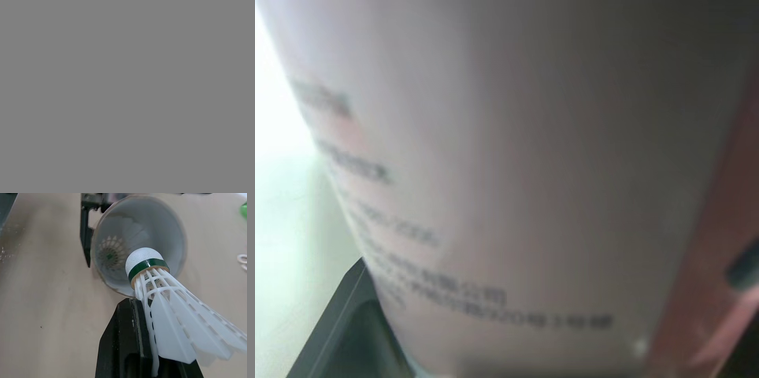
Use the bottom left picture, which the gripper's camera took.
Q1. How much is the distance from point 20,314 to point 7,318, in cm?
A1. 1.2 centimetres.

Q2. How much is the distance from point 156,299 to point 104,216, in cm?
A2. 11.1 centimetres.

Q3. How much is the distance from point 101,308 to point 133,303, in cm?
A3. 14.3 centimetres.

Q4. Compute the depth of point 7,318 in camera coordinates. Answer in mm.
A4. 168 millimetres.

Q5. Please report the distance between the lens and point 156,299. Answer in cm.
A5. 7.3 centimetres.

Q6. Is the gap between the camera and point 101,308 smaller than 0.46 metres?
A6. Yes.

